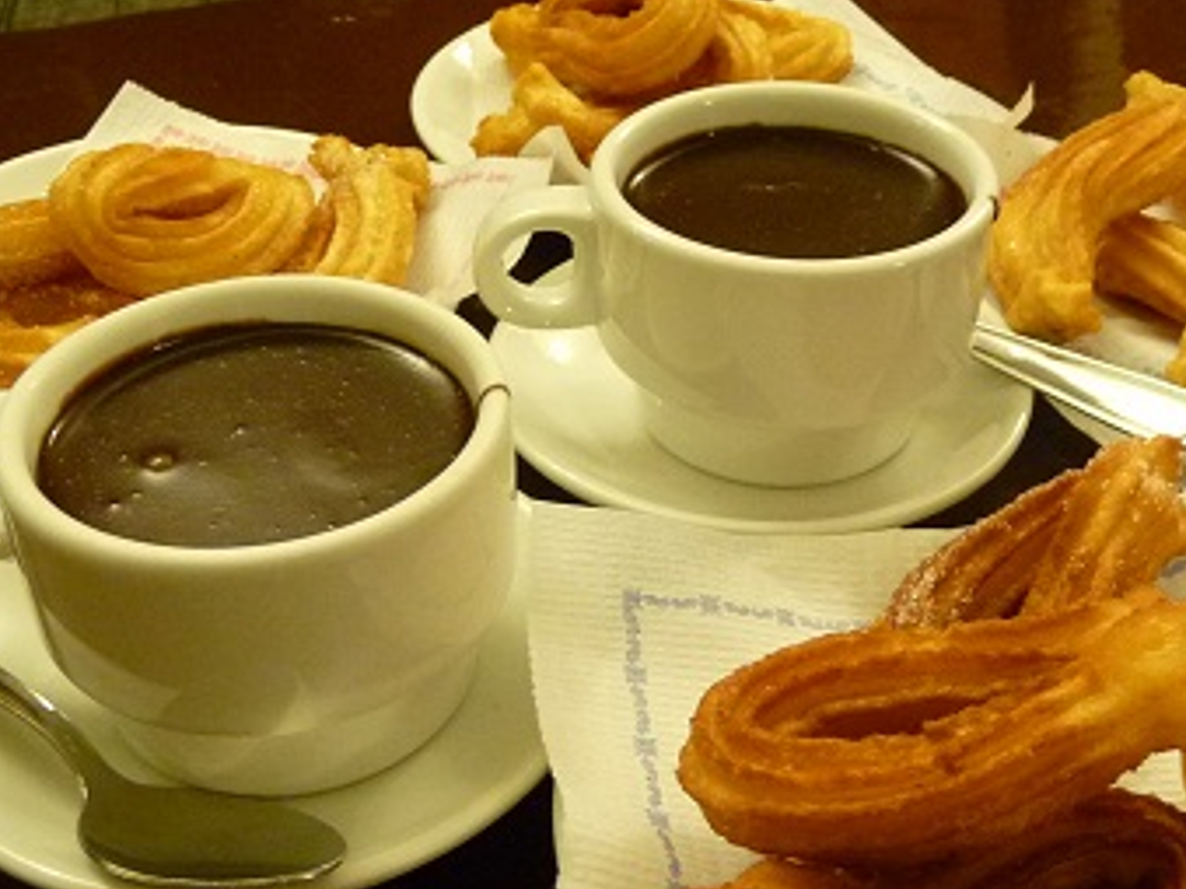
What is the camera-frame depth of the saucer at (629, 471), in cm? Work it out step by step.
Edge pixels: (512, 410), (1017, 451)
True size parallel to the image plane ≈ 13.5 cm
Apparent size = √((1017 - 512)² + (451 - 410)²) = 507 px
Focal length ≈ 1640 px
Distance from the camera = focal length × true size / apparent size = 1640 × 13.5 / 507 = 43.7 cm
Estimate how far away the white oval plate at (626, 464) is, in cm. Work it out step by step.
Edge pixels: (499, 365), (1034, 409)
True size parallel to the image plane ≈ 14.3 cm
Apparent size = √((1034 - 499)² + (409 - 365)²) = 537 px
Distance from the camera = focal length × true size / apparent size = 1640 × 14.3 / 537 = 43.7 cm
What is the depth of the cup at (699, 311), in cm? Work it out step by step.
Edge pixels: (475, 281), (986, 281)
True size parallel to the image plane ≈ 12.9 cm
Apparent size = 986 - 475 = 511 px
Distance from the camera = focal length × true size / apparent size = 1640 × 12.9 / 511 = 41.4 cm
